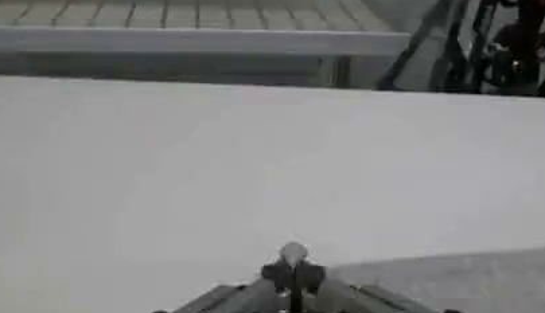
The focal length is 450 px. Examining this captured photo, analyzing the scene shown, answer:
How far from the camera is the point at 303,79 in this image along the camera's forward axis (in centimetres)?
110.4

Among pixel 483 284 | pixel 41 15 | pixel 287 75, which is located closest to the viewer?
pixel 483 284

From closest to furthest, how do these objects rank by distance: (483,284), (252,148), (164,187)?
(483,284) < (164,187) < (252,148)

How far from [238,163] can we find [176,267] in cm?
10.2

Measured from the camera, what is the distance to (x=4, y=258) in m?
0.22

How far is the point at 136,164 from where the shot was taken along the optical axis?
0.984ft

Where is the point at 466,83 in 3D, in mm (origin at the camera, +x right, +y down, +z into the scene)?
(421, -158, 973)

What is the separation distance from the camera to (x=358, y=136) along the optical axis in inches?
13.94

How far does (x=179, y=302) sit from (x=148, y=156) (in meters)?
0.13

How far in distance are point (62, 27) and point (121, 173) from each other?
1.693 ft

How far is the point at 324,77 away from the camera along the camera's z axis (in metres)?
1.11

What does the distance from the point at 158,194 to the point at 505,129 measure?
0.962 ft

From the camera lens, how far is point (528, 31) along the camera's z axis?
2.752 ft

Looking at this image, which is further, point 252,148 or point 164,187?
point 252,148

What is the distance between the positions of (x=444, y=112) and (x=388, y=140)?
0.272 ft

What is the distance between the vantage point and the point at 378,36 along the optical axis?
766mm

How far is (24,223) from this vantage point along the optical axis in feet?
0.80

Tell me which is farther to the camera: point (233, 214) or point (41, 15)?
point (41, 15)

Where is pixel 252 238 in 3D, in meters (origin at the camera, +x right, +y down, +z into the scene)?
(-0.012, 0.046, 0.251)

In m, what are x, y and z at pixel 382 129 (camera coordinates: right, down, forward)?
(0.090, -0.022, 0.365)

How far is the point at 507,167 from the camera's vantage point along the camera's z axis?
0.33 metres

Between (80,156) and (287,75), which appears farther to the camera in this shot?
(287,75)

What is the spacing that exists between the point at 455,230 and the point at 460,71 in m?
0.81
